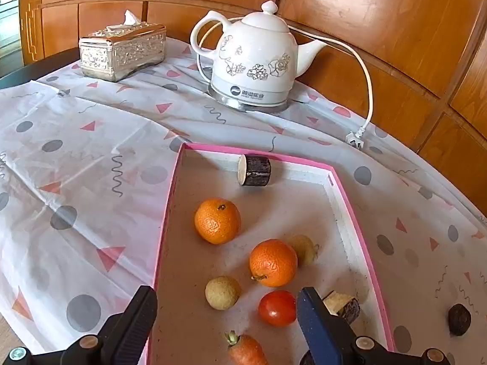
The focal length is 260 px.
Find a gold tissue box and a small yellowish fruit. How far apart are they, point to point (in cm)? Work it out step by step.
Gold tissue box: at (113, 51), depth ≈ 38.1 cm
Small yellowish fruit: at (222, 292), depth ≈ 18.1 cm
Offset across the image ≈ 42.6 cm
Depth offset = 38.1 - 18.1 = 20.0 cm
Total distance = sqrt(offset across the image^2 + depth offset^2) = sqrt(42.6^2 + 20.0^2) = 47.1 cm
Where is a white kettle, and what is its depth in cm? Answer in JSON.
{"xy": [257, 57], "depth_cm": 34.2}
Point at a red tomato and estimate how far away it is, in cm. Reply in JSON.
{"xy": [278, 305], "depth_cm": 18.1}
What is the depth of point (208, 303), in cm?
19.6
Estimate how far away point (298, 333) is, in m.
0.19
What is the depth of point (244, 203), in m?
0.27
